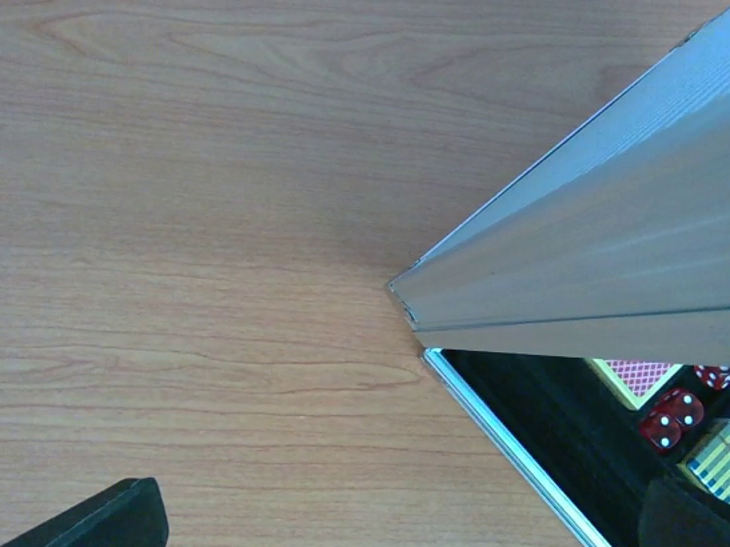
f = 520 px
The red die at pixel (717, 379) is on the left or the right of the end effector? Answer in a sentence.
In the photo, the red die at pixel (717, 379) is found to the right of the gripper.

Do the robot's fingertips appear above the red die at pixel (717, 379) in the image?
No.

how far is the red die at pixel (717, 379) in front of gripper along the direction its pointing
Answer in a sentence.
Looking down the gripper's axis, the fingertips are behind the red die at pixel (717, 379) by 0.144 m.

